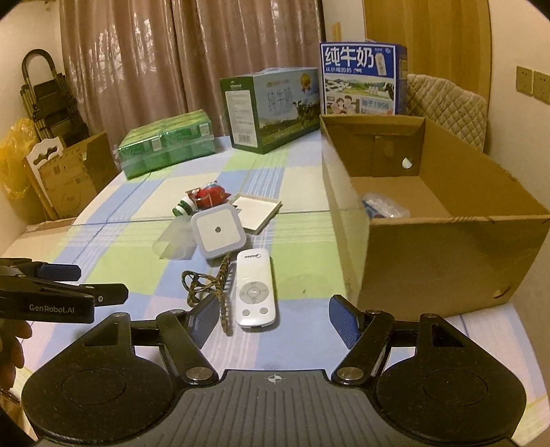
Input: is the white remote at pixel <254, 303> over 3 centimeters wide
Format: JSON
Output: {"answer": true}
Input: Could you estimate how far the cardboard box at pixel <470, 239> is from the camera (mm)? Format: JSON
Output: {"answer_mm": 157}
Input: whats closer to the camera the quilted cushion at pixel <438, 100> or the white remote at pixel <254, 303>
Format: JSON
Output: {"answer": "white remote"}
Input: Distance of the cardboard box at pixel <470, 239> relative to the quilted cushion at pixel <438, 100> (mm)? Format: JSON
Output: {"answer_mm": 700}
